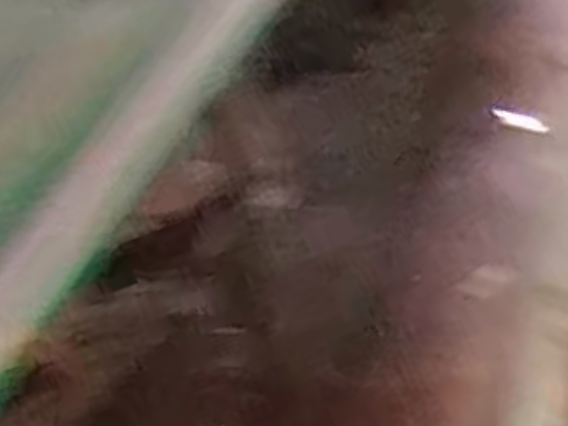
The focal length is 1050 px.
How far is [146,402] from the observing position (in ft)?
6.704

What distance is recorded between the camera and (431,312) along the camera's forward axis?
7.062ft

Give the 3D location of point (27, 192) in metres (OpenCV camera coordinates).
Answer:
(-0.256, -0.020, 1.080)

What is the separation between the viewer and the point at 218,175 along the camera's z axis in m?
2.412

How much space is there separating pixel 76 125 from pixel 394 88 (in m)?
1.888

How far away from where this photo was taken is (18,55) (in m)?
1.450

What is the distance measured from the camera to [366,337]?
2.094m

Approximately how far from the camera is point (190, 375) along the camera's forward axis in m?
2.082

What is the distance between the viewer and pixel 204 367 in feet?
6.878

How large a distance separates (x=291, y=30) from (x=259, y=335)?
0.957 metres

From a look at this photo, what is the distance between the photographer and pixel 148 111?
121.4 centimetres

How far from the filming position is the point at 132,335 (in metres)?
2.226

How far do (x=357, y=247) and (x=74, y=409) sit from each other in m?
0.682

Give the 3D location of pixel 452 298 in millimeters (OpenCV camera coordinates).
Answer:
(355, 179, 2171)

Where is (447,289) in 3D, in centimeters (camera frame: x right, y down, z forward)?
(34.9, 16.3, 220.2)
